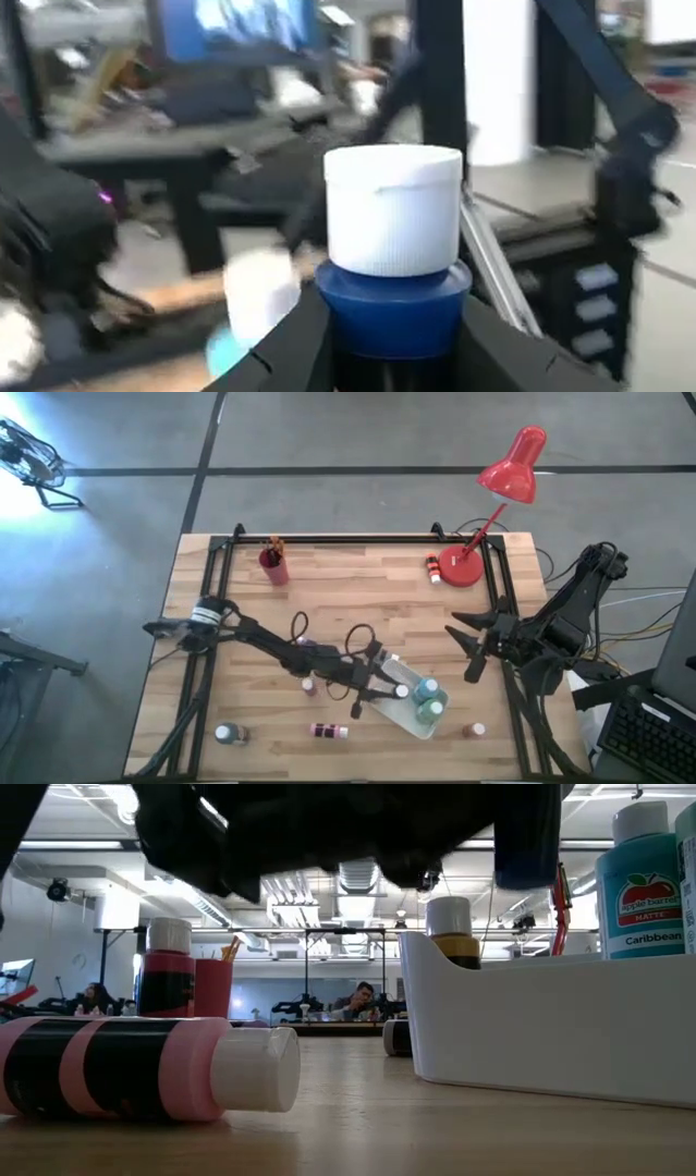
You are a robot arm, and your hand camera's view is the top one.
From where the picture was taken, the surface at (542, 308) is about 53.4 cm away.
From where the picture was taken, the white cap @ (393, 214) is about 9.0 cm away.
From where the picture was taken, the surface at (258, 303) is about 16.5 cm away.
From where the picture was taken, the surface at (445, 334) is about 9.1 cm away.
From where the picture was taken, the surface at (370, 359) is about 9.0 cm away.
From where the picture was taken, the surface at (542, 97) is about 404.6 cm away.
